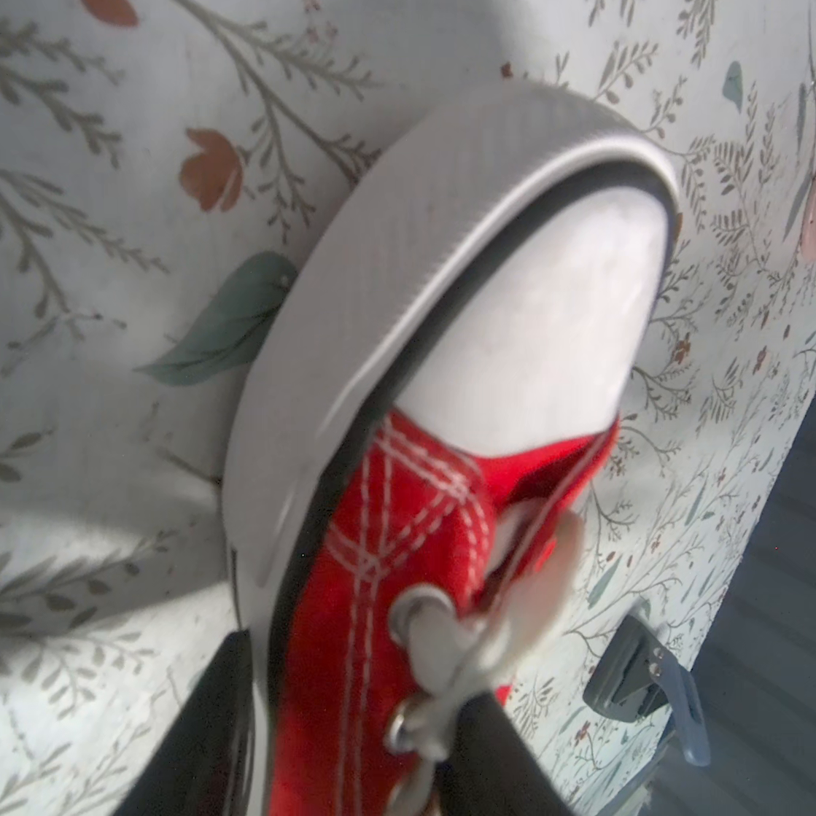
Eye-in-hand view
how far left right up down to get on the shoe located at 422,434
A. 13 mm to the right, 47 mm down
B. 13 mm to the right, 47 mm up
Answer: B
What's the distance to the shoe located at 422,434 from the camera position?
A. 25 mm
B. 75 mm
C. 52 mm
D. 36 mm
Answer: B
